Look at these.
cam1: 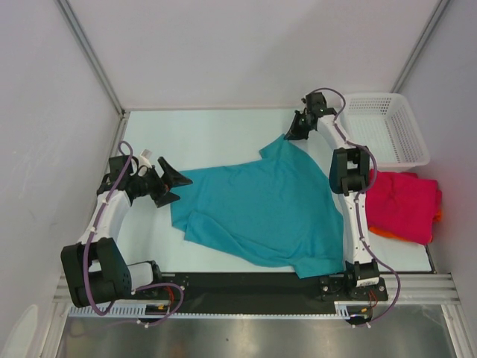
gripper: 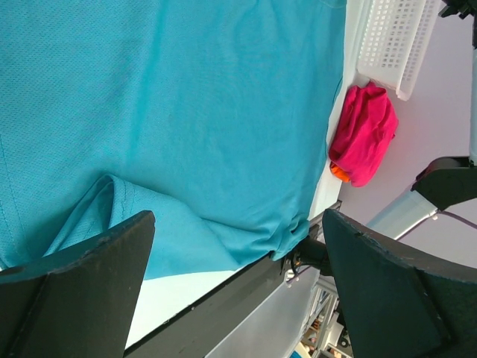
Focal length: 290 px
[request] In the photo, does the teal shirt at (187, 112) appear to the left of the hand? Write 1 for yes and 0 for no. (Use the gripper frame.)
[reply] 1
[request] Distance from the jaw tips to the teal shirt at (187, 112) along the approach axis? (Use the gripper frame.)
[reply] 14.8 centimeters
